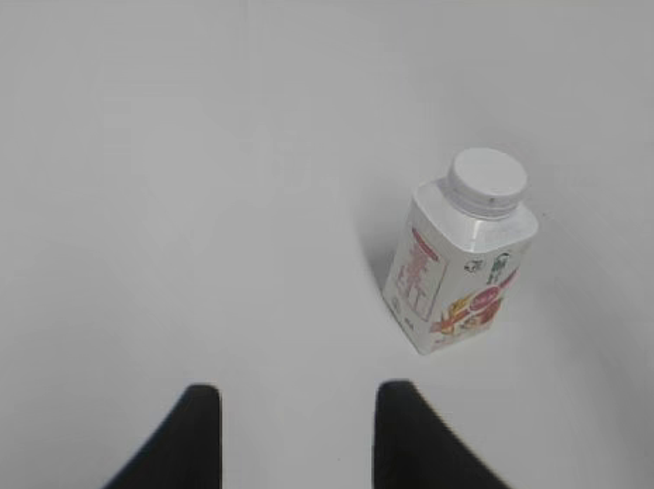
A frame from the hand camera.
> Report the depth value at the yili changqing bottle located at (459, 260).
0.372 m
> So which is further, point (348, 426) or point (211, 226)?
Point (211, 226)
> Who is nearer to the camera, point (322, 77) or point (206, 153)?
Point (206, 153)
> I'm wondering how far the yili changqing bottle located at (459, 260) is from point (348, 426).
0.109 m
